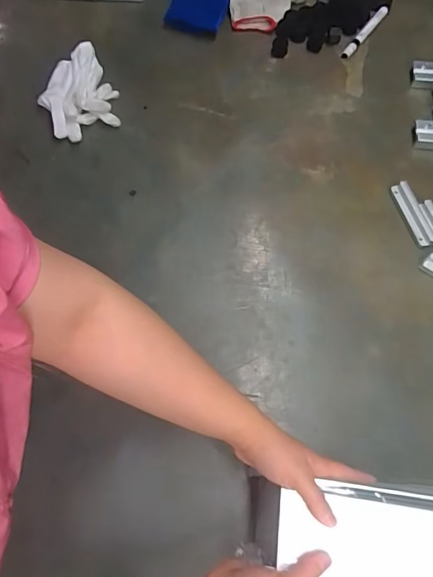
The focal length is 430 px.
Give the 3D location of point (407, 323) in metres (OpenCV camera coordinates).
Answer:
(0.247, 0.044, 0.579)

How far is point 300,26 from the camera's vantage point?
757 millimetres

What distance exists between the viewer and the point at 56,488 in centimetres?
49.5

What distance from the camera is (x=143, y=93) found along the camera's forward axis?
0.694 meters

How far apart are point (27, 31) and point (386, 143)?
64.4cm

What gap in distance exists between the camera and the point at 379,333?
571 mm

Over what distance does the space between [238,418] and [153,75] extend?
58.0 centimetres

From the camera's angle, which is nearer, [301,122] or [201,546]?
[201,546]

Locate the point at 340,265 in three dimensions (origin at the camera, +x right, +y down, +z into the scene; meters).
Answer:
(0.170, -0.033, 0.601)

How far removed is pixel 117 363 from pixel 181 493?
22.1cm

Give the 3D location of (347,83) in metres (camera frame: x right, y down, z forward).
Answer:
(0.224, -0.352, 0.727)

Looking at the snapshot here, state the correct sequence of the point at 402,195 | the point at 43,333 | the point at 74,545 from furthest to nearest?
1. the point at 402,195
2. the point at 74,545
3. the point at 43,333

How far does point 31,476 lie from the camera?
19.44 inches

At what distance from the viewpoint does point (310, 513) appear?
41.6 centimetres

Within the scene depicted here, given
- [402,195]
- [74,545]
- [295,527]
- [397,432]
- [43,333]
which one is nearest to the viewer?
[43,333]

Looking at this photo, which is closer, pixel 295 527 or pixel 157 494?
pixel 295 527

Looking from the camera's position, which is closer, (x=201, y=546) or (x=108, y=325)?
(x=108, y=325)

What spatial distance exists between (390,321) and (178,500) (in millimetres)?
340

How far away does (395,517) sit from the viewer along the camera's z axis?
41.7 cm

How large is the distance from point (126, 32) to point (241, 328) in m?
0.574

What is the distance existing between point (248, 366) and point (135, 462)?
0.569 ft

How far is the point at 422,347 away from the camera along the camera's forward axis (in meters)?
0.565

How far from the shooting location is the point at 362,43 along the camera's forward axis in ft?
2.469
